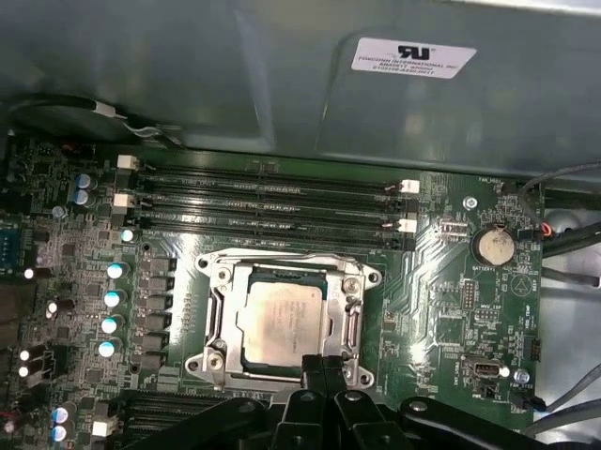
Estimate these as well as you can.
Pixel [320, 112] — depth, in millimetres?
around 146 millimetres
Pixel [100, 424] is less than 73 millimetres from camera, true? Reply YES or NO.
NO
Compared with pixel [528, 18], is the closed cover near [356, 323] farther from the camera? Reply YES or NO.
YES
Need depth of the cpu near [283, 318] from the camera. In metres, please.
around 0.196 metres
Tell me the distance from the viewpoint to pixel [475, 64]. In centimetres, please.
around 10.0 centimetres
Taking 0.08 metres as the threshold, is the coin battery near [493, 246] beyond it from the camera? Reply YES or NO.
YES
